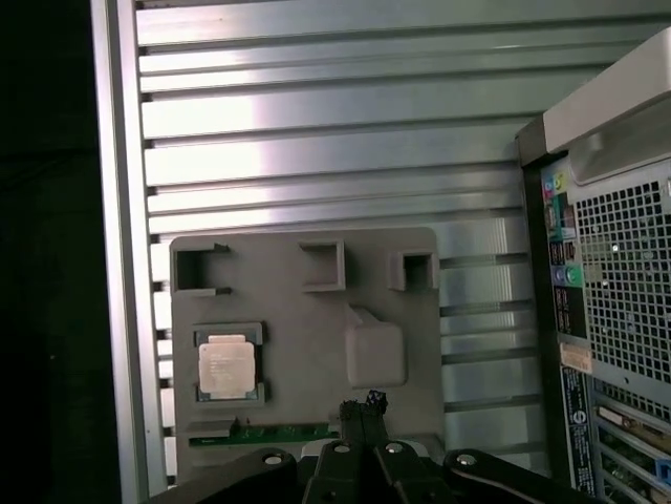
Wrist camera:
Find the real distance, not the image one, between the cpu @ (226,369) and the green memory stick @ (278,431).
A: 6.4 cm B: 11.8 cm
A
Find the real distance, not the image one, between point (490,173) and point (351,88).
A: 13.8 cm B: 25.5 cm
A
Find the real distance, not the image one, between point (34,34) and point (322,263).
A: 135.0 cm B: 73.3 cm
A
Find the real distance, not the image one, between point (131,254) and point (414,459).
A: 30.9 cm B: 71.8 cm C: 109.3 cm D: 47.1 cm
A
